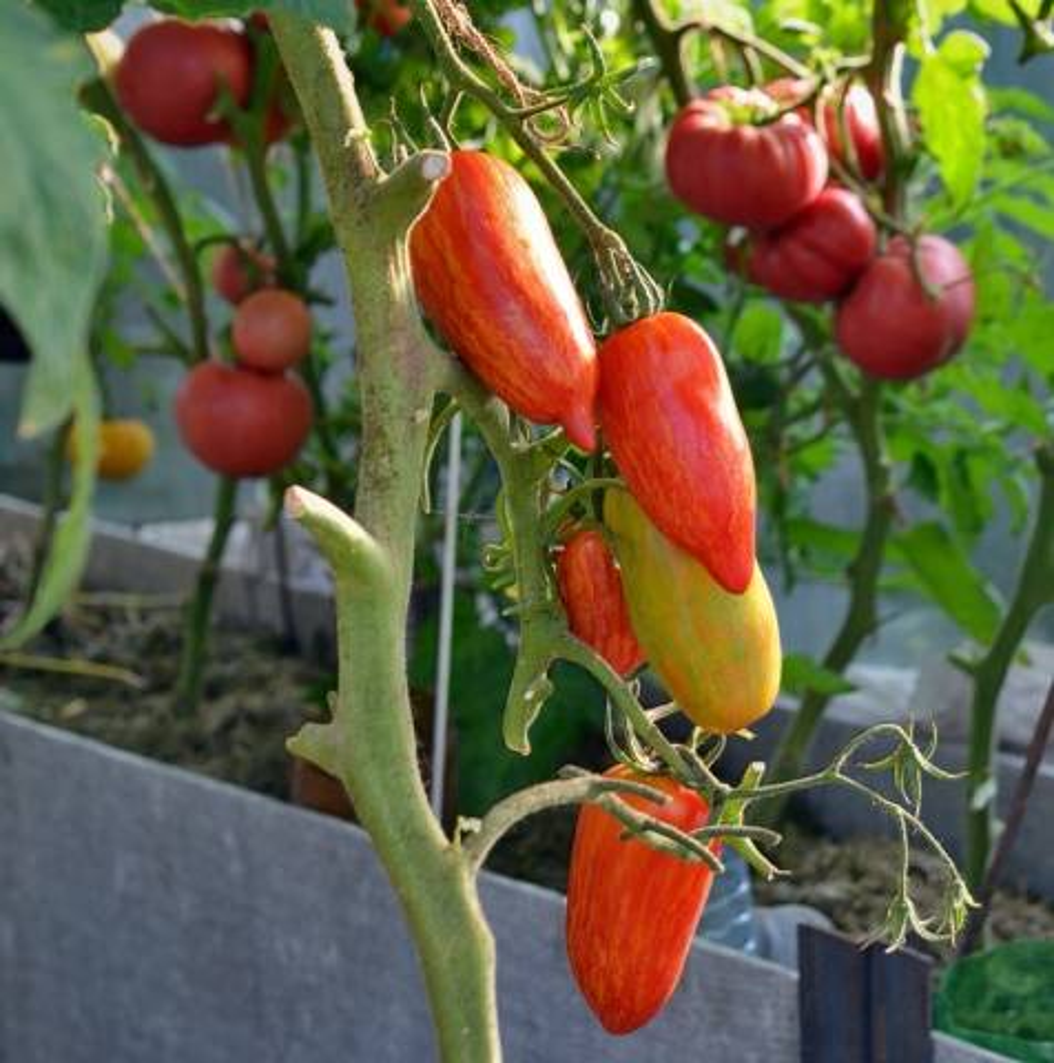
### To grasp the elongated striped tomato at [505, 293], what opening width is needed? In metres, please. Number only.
0.041

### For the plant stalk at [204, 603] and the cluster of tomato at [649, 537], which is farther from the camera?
plant stalk

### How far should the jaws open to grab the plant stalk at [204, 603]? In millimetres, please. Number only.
15

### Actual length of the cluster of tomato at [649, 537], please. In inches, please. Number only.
9.7

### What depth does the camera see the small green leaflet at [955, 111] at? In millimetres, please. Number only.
1359

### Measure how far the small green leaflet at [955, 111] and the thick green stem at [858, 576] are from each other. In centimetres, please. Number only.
28.6

